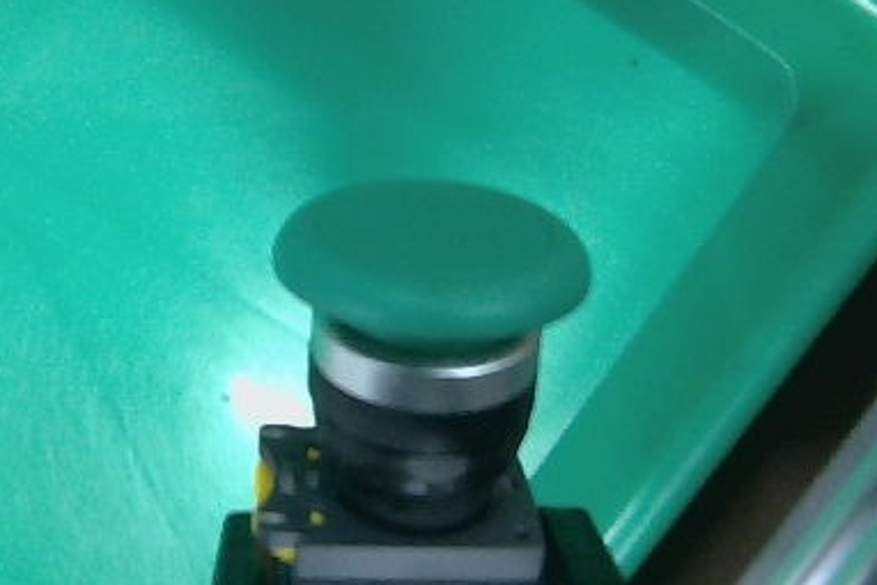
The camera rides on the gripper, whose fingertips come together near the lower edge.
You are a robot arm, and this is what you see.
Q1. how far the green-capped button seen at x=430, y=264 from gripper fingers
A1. Around 5.3cm.

